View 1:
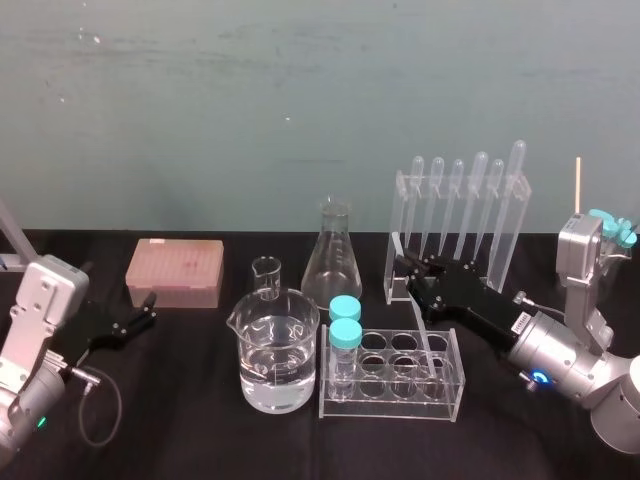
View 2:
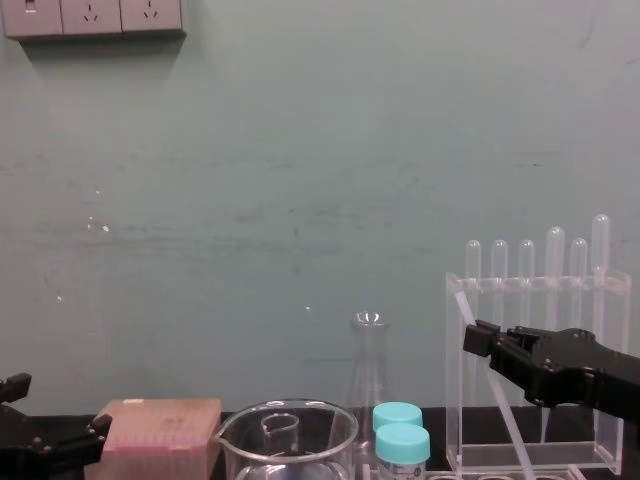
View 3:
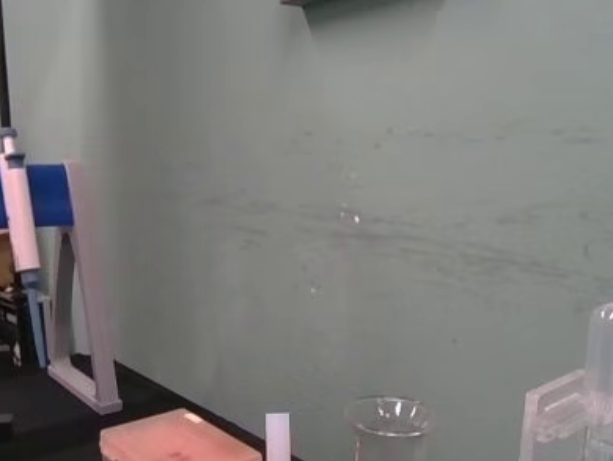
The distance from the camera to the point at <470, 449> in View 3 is 754 mm.
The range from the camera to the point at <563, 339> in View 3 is 667 mm.
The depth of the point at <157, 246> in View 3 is 1286 mm.
